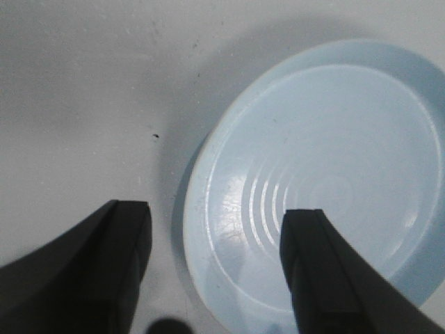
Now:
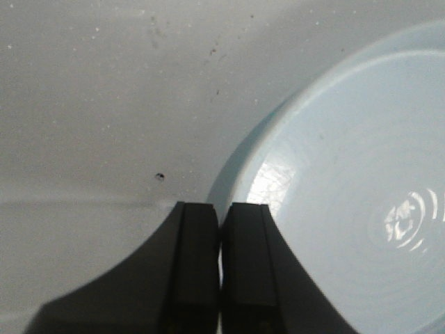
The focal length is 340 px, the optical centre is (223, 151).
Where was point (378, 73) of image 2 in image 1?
[316, 65]
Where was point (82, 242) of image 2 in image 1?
[98, 186]
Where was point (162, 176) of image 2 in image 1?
[157, 136]
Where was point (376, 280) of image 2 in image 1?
hidden
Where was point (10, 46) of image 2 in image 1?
[56, 40]
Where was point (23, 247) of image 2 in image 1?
[55, 188]
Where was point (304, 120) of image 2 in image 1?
[262, 98]
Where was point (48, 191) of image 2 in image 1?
[76, 145]
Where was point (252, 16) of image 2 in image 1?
[222, 23]
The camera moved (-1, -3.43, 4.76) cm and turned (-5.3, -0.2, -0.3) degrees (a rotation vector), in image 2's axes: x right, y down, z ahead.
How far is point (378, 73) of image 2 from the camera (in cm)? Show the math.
Match in image 1: (316, 65)
Lens distortion: small
Without the rotation = (316, 65) rotated by (5.3, 0.2, 0.3) degrees = (320, 31)
Disparity in x = 320 - 378 = -58 px
Pixels from centre = 320 - 223 = 97 px
Depth = (focal length * move right - pixels from centre * move ahead) / disparity = (340 * (-1) - 97 * 4.76) / (-58) = (-340 - 461.72) / (-58) = -801.72 / (-58) = 13.8 cm
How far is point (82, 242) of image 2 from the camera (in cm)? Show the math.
Match in image 1: (98, 186)
Lens distortion: small
Without the rotation = (98, 186) rotated by (5.3, 0.2, 0.3) degrees = (100, 154)
Disparity in y = 154 - 242 = -88 px
Pixels from centre = 154 - 151 = 3 px
Depth = (focal length * move down - pixels from centre * move ahead) / disparity = (340 * (-3.43) - 3 * 4.76) / (-88) = (-1166.2 - 14.28) / (-88) = -1180.48 / (-88) = 13.4 cm
